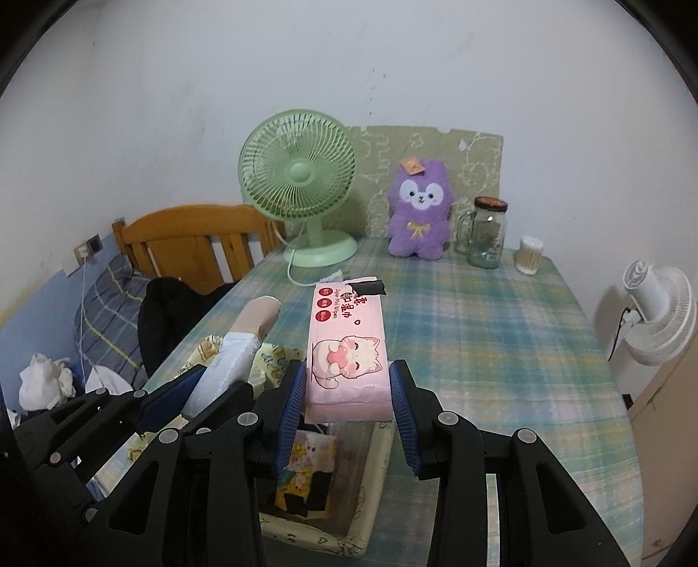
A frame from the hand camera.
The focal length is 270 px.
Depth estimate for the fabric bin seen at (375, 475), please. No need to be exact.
Somewhere near 14 cm.
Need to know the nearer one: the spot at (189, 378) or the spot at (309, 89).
Should be the spot at (189, 378).
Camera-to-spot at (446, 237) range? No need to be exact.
About 53 cm.
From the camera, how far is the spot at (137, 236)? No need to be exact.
It's 88 cm away.
